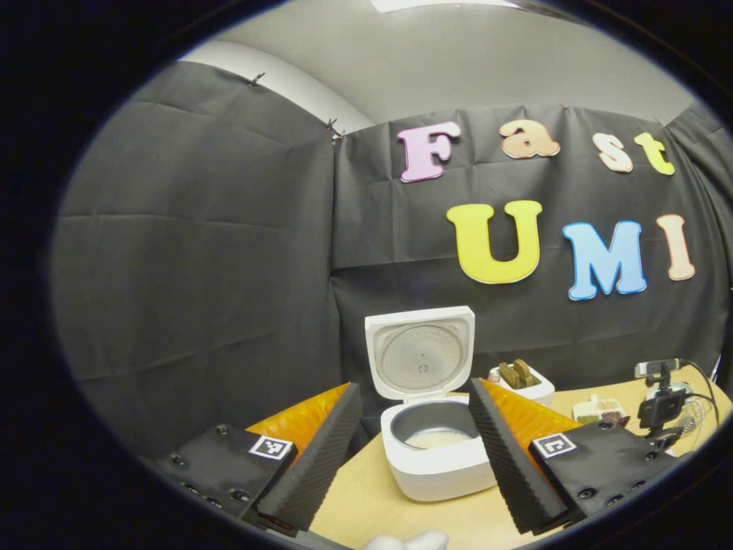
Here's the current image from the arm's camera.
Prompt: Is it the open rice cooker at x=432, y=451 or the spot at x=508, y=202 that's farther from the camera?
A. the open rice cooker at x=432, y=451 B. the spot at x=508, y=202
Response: B

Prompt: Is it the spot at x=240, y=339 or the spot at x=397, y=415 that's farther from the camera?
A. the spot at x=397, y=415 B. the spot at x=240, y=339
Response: B

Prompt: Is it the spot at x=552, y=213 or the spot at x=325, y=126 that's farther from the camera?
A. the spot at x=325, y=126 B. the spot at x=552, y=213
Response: A

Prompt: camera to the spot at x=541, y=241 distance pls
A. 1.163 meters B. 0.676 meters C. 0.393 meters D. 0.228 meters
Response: B

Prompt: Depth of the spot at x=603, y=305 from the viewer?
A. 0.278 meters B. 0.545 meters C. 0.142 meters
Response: B

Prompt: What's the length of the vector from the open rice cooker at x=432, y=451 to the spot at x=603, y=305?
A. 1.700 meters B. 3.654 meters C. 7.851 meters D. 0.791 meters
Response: D

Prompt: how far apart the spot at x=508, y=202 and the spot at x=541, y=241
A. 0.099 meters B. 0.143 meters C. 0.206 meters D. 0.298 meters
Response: C

